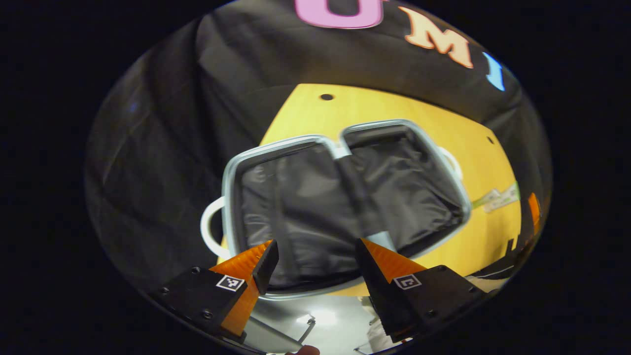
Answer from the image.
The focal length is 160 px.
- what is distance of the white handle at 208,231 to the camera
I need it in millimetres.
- 218 millimetres
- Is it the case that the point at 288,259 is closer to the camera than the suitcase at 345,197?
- yes
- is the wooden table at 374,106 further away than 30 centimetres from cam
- yes
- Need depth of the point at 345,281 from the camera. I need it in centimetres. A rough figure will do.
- 19 centimetres
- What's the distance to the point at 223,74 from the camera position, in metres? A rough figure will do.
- 0.45 metres
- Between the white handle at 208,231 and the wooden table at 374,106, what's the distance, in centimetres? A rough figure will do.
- 63 centimetres
